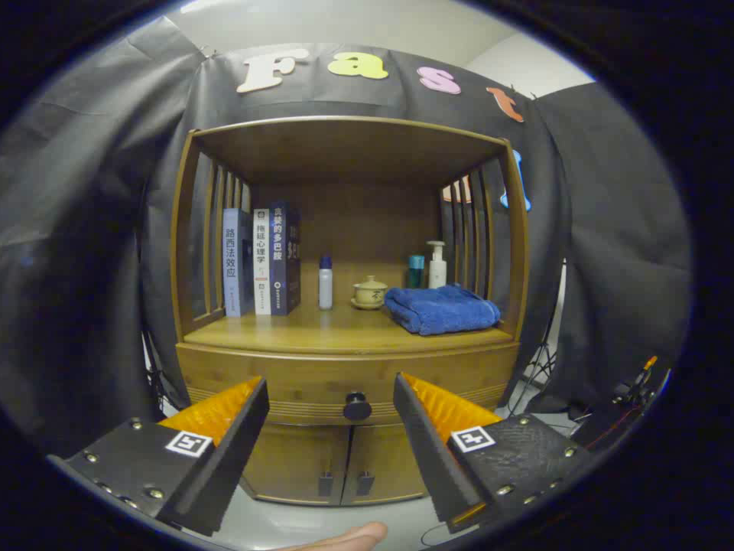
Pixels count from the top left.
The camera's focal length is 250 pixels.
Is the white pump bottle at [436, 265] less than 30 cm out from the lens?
No

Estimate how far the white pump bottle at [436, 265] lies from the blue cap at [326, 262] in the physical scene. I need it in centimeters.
The Euclidean distance from the blue cap at [326, 262] to the white pump bottle at [436, 265] measures 27 cm.

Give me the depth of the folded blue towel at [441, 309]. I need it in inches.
The depth of the folded blue towel at [441, 309] is 15 in.

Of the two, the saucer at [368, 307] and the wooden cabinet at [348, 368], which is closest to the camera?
Of the saucer at [368, 307] and the wooden cabinet at [348, 368], the one in front from the camera's view is the wooden cabinet.

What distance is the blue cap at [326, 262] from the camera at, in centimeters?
In this image, the depth of the blue cap at [326, 262] is roughly 56 cm.

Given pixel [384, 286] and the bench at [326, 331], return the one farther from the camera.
Measured from the camera, the farther of pixel [384, 286] and the bench at [326, 331] is pixel [384, 286].

